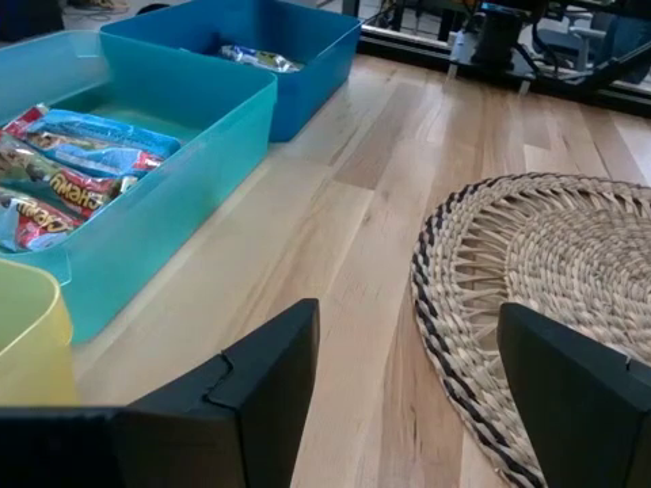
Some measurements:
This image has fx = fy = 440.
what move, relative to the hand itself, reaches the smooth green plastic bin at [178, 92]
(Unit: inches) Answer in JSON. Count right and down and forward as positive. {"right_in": -7.4, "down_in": -2.1, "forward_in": 12.3}
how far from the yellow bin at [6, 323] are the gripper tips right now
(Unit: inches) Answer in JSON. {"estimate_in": 6.8}
